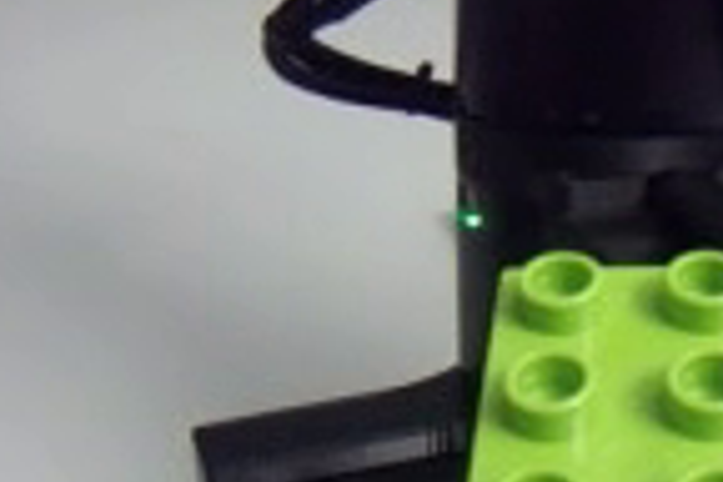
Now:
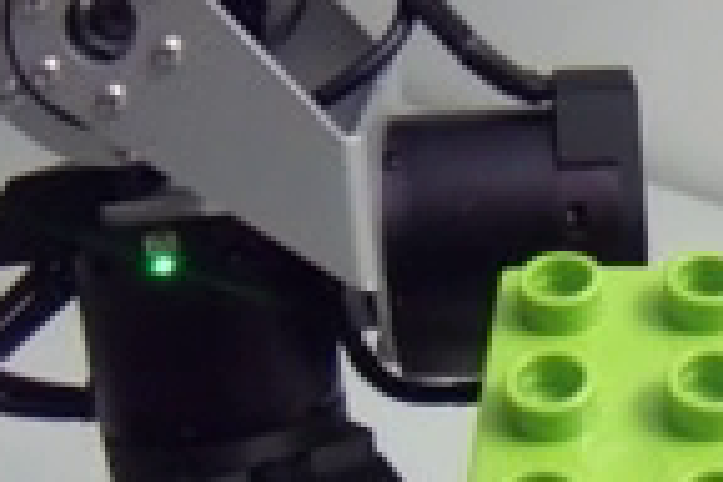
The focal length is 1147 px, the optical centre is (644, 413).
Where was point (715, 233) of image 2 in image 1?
out of view
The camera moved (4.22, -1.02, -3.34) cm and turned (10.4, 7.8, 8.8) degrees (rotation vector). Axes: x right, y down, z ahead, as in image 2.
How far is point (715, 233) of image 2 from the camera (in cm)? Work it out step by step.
Match in image 1: out of view, so can't triangulate
Depth ≈ 81.3 cm
